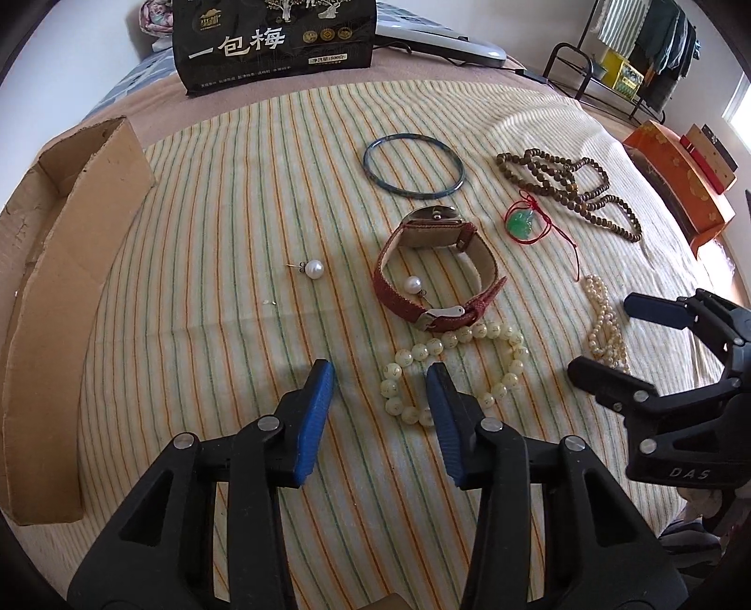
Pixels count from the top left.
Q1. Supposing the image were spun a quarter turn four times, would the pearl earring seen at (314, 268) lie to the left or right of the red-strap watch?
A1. left

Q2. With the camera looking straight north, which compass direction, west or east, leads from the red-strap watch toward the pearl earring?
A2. west

